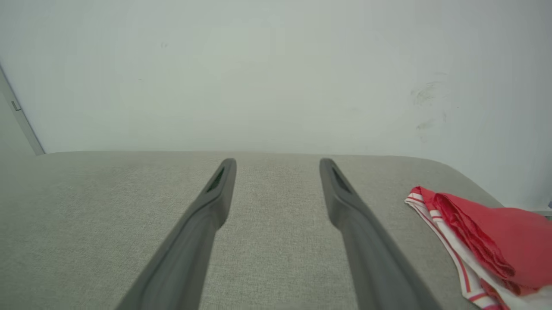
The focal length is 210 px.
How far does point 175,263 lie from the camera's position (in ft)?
0.194

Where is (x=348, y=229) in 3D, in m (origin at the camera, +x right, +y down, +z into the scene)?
(0.027, 0.028, 0.076)

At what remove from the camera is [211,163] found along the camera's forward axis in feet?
1.476

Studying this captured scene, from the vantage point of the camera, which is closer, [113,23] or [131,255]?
[131,255]

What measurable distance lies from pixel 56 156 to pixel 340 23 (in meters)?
0.830

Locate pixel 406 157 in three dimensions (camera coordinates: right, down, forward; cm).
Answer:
(31.0, 1.3, 48.8)

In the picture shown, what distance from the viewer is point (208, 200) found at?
0.261ft

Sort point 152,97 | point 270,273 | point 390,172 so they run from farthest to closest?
1. point 152,97
2. point 390,172
3. point 270,273

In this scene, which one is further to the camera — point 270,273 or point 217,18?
point 217,18

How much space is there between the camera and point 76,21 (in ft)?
1.984

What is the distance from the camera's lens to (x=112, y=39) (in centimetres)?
61.4

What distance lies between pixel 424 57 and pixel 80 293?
2.563 feet

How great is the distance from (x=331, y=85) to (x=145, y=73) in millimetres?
559

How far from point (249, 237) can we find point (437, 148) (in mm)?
646

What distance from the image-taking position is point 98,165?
46.2 centimetres

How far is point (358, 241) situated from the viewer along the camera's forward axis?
6.8 centimetres

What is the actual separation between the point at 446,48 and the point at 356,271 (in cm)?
68.4

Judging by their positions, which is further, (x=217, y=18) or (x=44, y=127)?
(x=44, y=127)

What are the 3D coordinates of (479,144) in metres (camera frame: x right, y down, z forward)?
(0.610, -0.025, 0.602)

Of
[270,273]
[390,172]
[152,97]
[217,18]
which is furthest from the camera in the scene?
[152,97]

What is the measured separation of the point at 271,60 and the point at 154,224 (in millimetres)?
488

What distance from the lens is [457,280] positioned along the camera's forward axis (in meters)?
0.210

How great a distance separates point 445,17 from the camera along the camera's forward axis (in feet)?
1.618
